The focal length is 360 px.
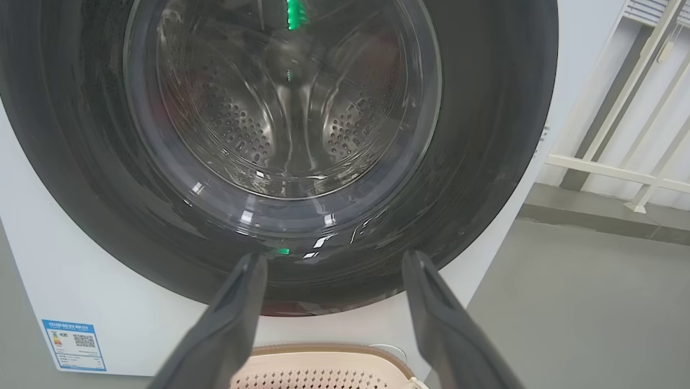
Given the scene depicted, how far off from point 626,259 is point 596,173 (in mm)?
421

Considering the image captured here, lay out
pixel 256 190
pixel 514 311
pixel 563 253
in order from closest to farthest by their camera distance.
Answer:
pixel 256 190, pixel 514 311, pixel 563 253

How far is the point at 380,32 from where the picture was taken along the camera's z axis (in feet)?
1.147

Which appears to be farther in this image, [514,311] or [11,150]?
[514,311]

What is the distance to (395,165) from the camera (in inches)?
16.56

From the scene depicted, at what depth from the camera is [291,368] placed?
0.509 meters

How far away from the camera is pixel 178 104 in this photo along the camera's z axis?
14.94 inches

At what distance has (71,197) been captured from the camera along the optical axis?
1.114 ft

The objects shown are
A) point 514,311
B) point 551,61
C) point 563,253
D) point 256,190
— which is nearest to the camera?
point 551,61

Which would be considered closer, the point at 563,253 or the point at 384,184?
the point at 384,184

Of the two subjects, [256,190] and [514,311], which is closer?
[256,190]

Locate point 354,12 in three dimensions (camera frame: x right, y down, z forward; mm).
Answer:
(10, -176, 343)

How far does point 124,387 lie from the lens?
0.519 m

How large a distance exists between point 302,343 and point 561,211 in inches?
52.30

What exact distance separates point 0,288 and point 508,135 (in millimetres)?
884

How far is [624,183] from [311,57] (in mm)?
1771

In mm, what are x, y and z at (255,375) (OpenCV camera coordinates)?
(-128, 261, 494)

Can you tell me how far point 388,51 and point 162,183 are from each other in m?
0.275

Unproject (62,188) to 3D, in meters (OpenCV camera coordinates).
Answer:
(-0.281, -0.006, 0.334)

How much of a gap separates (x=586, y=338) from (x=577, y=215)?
0.736 meters

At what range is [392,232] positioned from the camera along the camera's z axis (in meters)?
0.410

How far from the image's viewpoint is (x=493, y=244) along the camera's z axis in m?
0.471

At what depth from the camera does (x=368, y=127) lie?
16.08 inches
